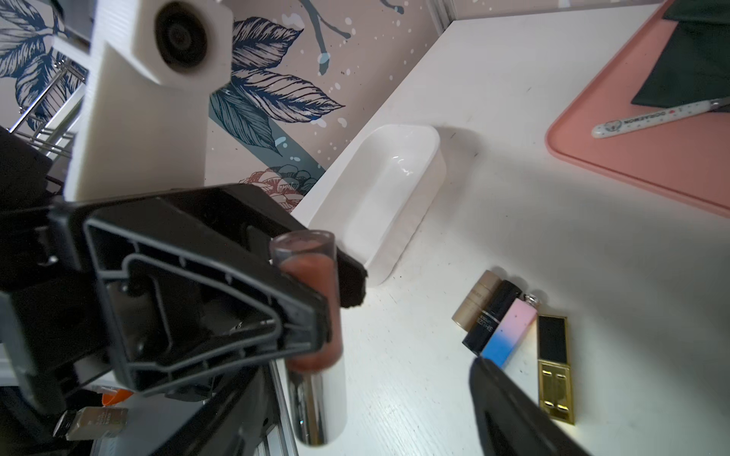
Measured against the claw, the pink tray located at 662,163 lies right.
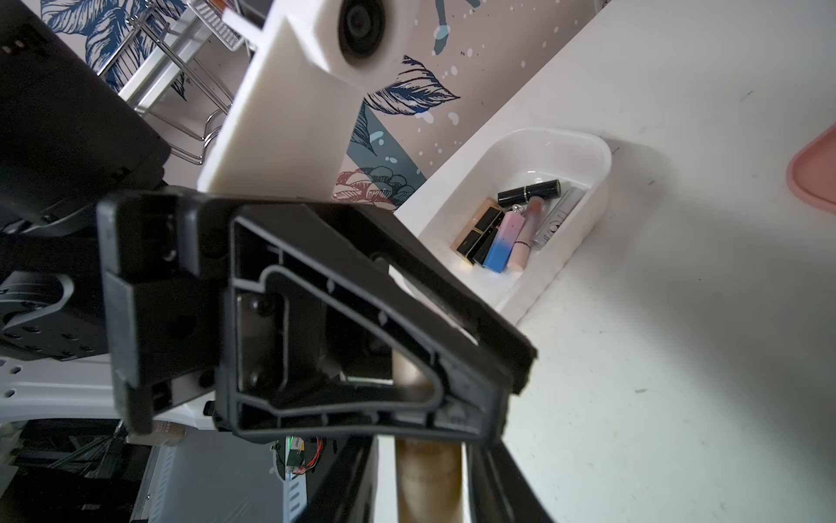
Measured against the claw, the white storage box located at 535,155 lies right.
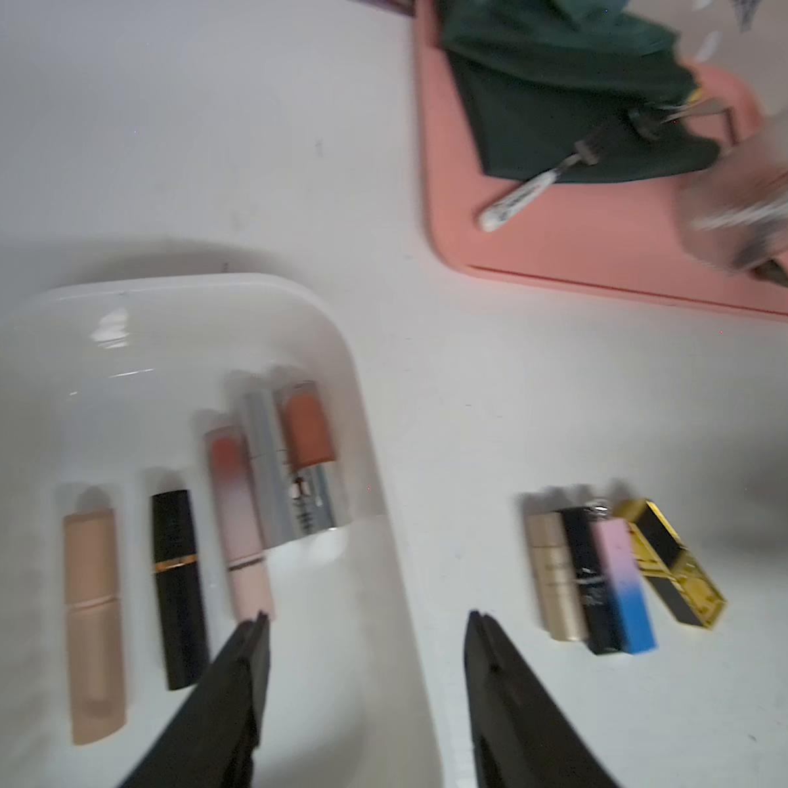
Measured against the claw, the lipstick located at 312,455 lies left.
